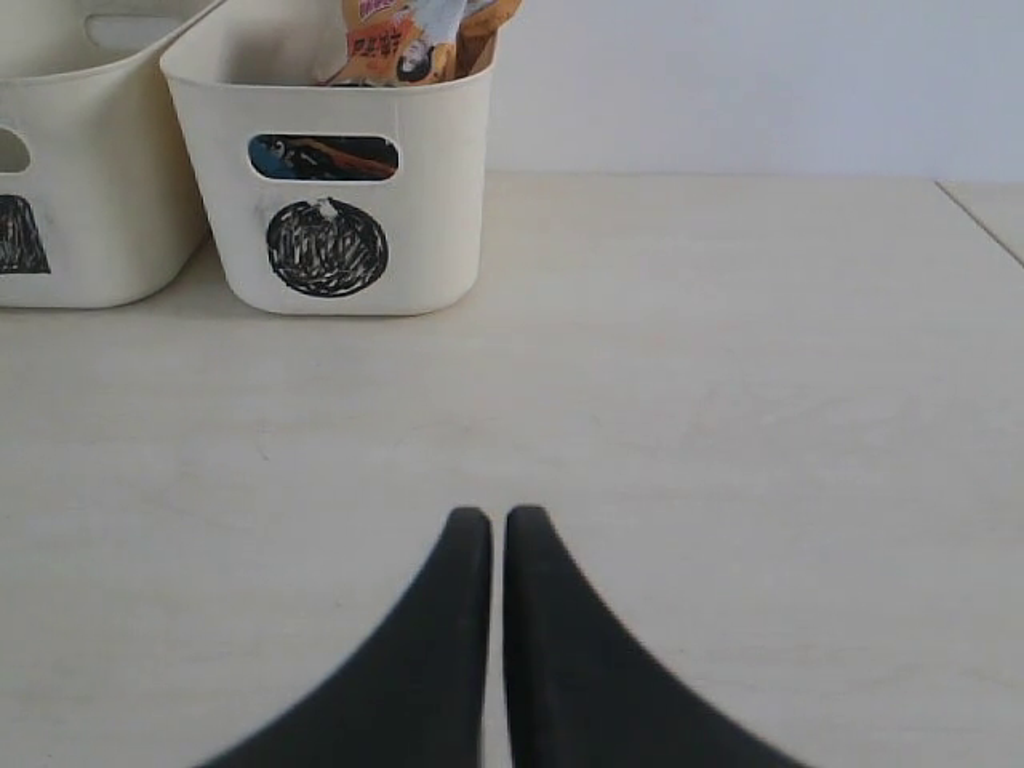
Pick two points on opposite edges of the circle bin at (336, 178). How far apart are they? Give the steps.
Real span: about 15.7 cm
Edges: (191, 157), (484, 157)
Span in pixels = 484 - 191 = 293 px
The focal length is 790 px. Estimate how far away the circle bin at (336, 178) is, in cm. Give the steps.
Distance = focal length * real span / span in pixels = 790 * 15.7 / 293 = 42.3 cm
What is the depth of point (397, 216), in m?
0.434
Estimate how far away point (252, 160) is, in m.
0.416
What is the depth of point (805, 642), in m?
0.303
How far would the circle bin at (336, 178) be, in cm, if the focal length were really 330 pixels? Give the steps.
Distance = focal length * real span / span in pixels = 330 * 15.7 / 293 = 17.7 cm
